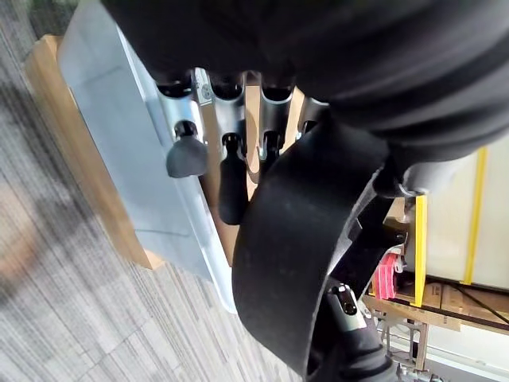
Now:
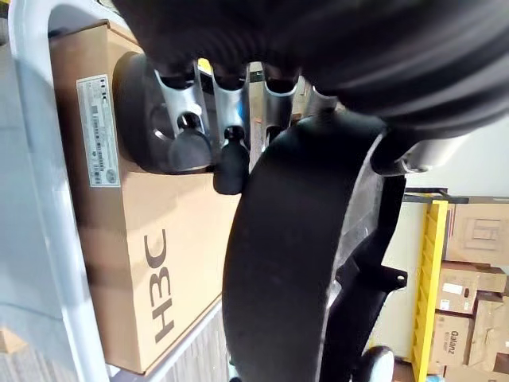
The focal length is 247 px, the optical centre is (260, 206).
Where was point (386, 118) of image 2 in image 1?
on the gripper
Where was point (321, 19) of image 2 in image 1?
on the gripper
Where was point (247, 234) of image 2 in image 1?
on the gripper
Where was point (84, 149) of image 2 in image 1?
hidden
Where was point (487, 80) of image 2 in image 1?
on the gripper
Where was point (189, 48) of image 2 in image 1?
on the gripper
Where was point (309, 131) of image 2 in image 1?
on the gripper
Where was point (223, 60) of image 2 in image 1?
on the gripper
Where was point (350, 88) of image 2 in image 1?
on the gripper
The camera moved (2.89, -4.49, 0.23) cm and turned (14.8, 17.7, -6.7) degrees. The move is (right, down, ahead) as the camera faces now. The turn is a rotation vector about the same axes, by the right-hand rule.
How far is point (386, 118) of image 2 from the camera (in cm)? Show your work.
Match in image 1: it moves with the camera, so can't triangulate
Depth ≈ 6.6 cm
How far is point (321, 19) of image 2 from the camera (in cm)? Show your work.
Match in image 1: it moves with the camera, so can't triangulate
Depth ≈ 4.2 cm
